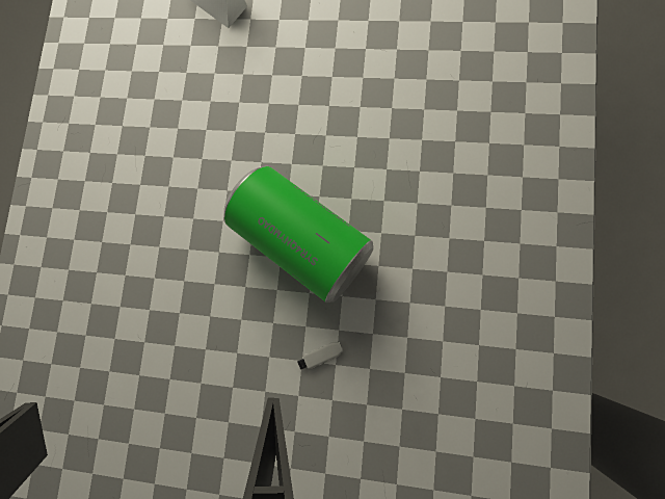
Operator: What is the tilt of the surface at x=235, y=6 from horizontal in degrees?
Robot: 90°
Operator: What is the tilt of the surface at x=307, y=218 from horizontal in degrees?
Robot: 24°
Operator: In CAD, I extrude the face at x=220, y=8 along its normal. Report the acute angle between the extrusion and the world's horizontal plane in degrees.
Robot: 24°
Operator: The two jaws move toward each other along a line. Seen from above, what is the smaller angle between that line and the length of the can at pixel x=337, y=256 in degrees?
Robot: 38°
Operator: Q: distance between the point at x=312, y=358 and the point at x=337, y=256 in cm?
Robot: 11 cm
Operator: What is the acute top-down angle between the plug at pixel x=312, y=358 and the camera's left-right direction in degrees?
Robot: 24°
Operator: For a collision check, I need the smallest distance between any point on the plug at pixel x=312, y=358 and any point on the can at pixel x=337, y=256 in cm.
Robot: 4 cm
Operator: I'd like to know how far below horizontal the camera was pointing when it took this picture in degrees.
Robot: 79°
